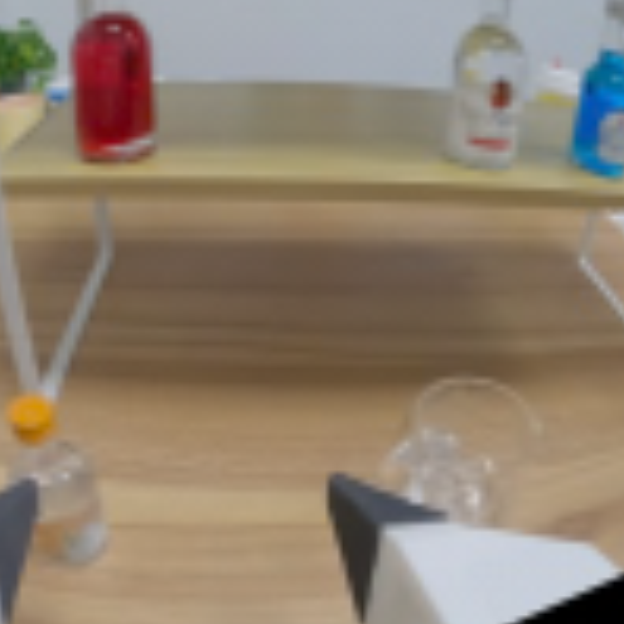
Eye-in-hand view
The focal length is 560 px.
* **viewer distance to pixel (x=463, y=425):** 0.269 m
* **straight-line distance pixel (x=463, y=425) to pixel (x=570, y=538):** 0.108 m
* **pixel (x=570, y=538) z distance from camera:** 0.270 m
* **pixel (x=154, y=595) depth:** 0.228 m
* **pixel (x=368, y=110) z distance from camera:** 0.338 m
